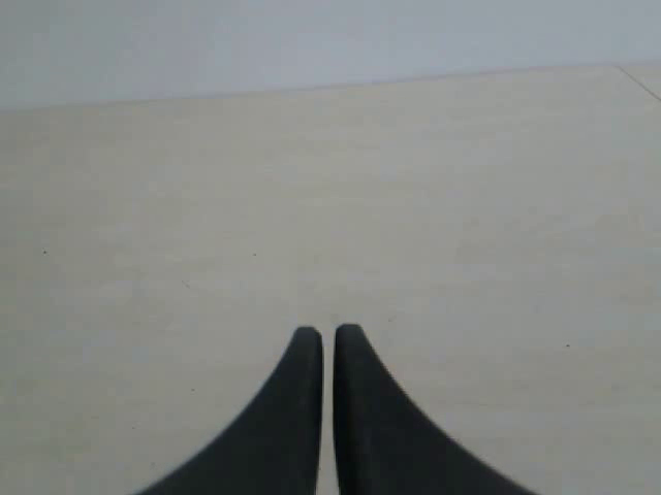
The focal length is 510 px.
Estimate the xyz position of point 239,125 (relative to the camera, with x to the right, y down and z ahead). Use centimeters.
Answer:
(-10.5, -11.8, 59.2)

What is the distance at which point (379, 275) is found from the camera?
373 millimetres

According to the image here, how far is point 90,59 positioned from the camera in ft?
2.035

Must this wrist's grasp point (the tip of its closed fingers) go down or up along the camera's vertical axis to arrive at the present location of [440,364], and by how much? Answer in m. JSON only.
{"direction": "down", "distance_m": 0.051}

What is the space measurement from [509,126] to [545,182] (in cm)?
11.1

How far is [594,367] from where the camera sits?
29.8 cm

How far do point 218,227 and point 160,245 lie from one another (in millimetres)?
49

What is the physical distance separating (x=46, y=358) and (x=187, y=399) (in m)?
0.106

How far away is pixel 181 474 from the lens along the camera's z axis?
0.062 m

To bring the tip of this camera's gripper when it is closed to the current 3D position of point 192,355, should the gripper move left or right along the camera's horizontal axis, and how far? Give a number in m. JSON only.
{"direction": "left", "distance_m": 0.087}

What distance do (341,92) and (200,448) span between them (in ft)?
1.574

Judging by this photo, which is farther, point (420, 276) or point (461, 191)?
point (461, 191)

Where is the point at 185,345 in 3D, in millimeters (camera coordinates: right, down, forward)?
(-94, 78, 333)

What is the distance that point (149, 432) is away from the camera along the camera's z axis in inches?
11.24

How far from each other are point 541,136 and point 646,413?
1.036ft

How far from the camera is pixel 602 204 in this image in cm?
42.1

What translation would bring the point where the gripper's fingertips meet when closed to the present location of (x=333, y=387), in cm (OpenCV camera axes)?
(0.1, 0.1, -1.5)

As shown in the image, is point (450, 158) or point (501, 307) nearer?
point (501, 307)

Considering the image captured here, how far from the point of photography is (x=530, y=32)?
0.634 meters

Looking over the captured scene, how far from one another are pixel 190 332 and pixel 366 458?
0.294 meters

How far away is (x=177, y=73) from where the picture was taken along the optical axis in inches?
25.08

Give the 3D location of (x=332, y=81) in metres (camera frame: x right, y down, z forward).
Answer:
(0.004, -0.187, 0.658)

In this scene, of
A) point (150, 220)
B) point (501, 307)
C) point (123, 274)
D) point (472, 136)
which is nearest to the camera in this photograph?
point (501, 307)

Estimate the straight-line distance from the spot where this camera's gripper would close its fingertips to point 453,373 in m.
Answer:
0.203

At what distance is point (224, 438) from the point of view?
7.2 cm

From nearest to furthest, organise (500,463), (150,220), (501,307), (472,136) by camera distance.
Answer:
(500,463) < (501,307) < (150,220) < (472,136)

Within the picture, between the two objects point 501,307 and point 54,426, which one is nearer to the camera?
point 54,426
